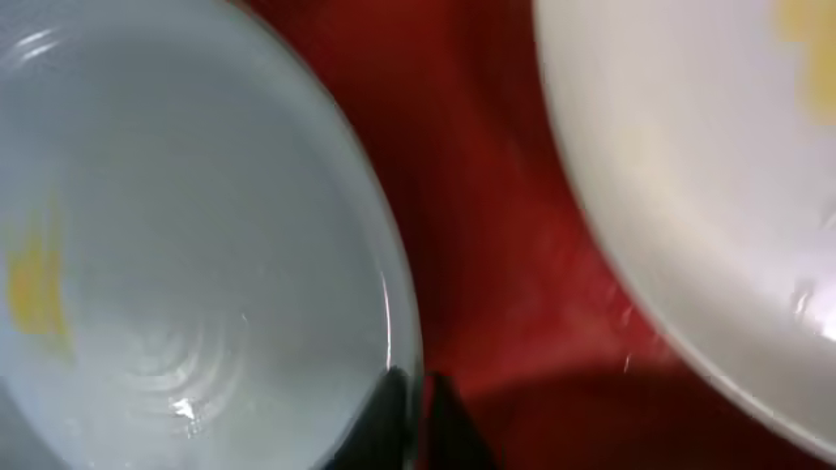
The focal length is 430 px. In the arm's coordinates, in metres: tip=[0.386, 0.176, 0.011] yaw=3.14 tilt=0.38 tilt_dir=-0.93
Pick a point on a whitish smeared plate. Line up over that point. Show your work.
Whitish smeared plate: pixel (707, 170)
Spot straight below the gripper: (427, 360)
Offset right in the picture ≈ 0.058 m
Offset up in the picture ≈ 0.049 m
Picture right, in the arm's axes = (cos(yaw), sin(yaw)) = (cos(3.14), sin(3.14)) = (-1.000, 0.002)
Picture up, in the arm's axes = (-sin(yaw), cos(yaw)) = (-0.002, -1.000)
Move = offset right × picture right + offset up × picture up = 0.058 × (-1.000, 0.002) + 0.049 × (-0.002, -1.000) = (-0.058, -0.049) m
Target = tip + move = (0.386, 0.176) + (-0.058, -0.049) = (0.328, 0.127) m
Length of the move = √((-0.058)² + (-0.049)²) = 0.076 m
Lined up before moving (within 0.02 m)? 0.076 ≥ 0.02, so no
